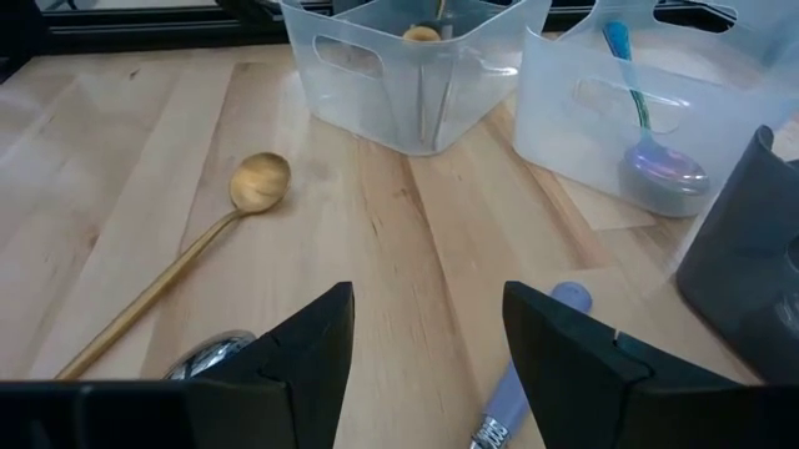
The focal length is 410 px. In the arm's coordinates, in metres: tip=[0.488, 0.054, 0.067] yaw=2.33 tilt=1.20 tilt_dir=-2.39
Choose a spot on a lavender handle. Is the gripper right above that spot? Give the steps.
Lavender handle: at (508, 409)
Going straight down, the gripper lands at: (422, 413)
Error right in the picture ≈ 0.033 m
Error up in the picture ≈ -0.002 m
Picture right, in the arm's axes = (cos(yaw), sin(yaw)) = (cos(2.33), sin(2.33)) = (-0.688, 0.725)
Picture up, in the arm's axes = (-sin(yaw), cos(yaw)) = (-0.725, -0.688)
Move = error right * picture right + error up * picture up = 0.033 * (-0.688, 0.725) + (-0.002) * (-0.725, -0.688) = (-0.021, 0.025) m
Target = tip + move = (0.488, 0.054) + (-0.021, 0.025) = (0.467, 0.079) m
Length of the move = sqrt((-0.021)^2 + 0.025^2) = 0.033 m
Lined up (within 0.02 m)? 0.033 >= 0.02, so no
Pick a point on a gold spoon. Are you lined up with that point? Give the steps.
Gold spoon: at (262, 176)
Going straight down, the gripper lands at: (422, 413)
Error right in the picture ≈ -0.087 m
Error up in the picture ≈ 0.124 m
Picture right, in the arm's axes = (cos(yaw), sin(yaw)) = (cos(2.33), sin(2.33)) = (-0.688, 0.725)
Picture up, in the arm's axes = (-sin(yaw), cos(yaw)) = (-0.725, -0.688)
Move = error right * picture right + error up * picture up = -0.087 * (-0.688, 0.725) + 0.124 * (-0.725, -0.688) = (-0.030, -0.148) m
Target = tip + move = (0.488, 0.054) + (-0.030, -0.148) = (0.458, -0.094) m
Length of the move = sqrt((-0.030)^2 + (-0.148)^2) = 0.151 m
Lined up (within 0.02 m)? 0.151 >= 0.02, so no
